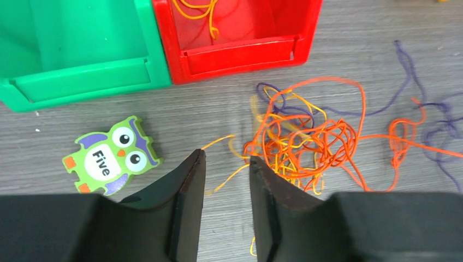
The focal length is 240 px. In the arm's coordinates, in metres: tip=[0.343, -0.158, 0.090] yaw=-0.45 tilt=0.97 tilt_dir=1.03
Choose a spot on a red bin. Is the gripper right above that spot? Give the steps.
Red bin: at (240, 55)
Spot straight below the gripper: (217, 158)
Gap right in the image ≈ 0.015 m
Gap up in the image ≈ 0.084 m
Image right, in the arm's axes = (cos(yaw), sin(yaw)) = (cos(-0.45), sin(-0.45)) = (0.900, -0.435)
Image up, in the arm's axes = (-sin(yaw), cos(yaw)) = (0.435, 0.900)
Move = gap right × image right + gap up × image up = 0.015 × (0.900, -0.435) + 0.084 × (0.435, 0.900) = (0.050, 0.069) m
Target = tip + move = (0.343, -0.158) + (0.050, 0.069) = (0.393, -0.089) m
Distance to move = √(0.050² + 0.069²) = 0.085 m
Lined up (within 0.02 m)? 0.085 ≥ 0.02, so no
